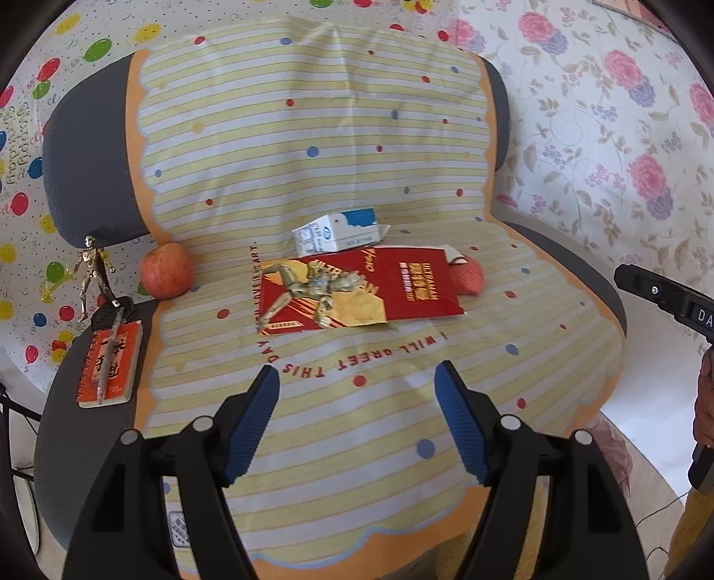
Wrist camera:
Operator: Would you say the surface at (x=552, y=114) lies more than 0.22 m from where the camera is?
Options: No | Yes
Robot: Yes
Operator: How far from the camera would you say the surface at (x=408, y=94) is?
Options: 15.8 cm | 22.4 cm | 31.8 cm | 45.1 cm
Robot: 31.8 cm
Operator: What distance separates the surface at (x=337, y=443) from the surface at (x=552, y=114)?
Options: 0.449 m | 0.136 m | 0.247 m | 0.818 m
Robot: 0.818 m
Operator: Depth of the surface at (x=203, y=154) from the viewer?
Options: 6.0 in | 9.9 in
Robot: 9.9 in
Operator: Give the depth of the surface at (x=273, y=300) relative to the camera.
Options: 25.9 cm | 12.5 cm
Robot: 25.9 cm
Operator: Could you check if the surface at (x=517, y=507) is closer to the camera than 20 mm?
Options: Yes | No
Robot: No
